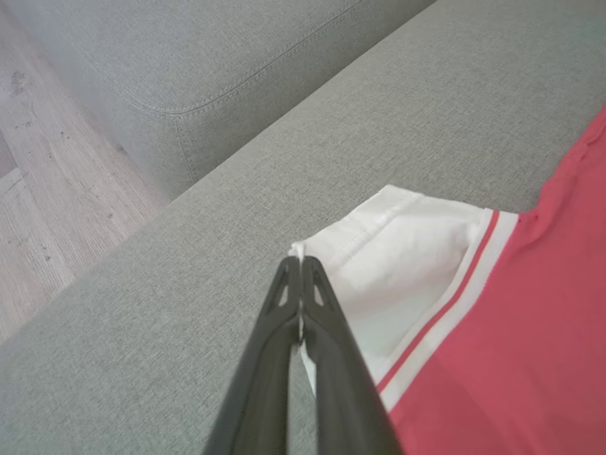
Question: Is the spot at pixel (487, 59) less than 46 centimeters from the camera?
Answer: Yes.

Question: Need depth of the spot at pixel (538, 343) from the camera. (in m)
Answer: ~0.147 meters.

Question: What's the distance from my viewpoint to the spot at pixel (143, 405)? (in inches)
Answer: ~6.9 inches.

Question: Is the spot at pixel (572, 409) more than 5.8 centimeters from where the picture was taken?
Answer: Yes.

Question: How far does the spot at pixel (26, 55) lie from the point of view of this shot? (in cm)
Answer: ~102.8 centimeters.

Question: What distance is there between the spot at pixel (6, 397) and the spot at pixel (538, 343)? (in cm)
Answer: ~32.9 centimeters.

